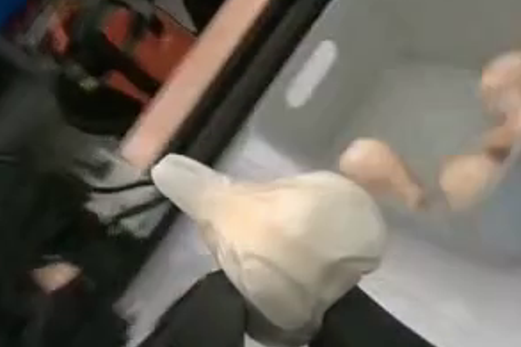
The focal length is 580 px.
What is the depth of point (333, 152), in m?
0.447
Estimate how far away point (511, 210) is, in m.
0.287
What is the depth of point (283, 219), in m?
0.088
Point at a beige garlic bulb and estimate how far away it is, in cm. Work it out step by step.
Position in the image: (374, 166)
Edges: (348, 148), (423, 198)
Size in the image = sqrt((423 - 348)**2 + (198 - 148)**2) = 90 px
True size ~ 5.9 cm
Distance = focal length * true size / size in the image = 580 * 5.9 / 90 = 38.0 cm
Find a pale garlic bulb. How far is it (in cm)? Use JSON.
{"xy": [294, 232], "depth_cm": 8.7}
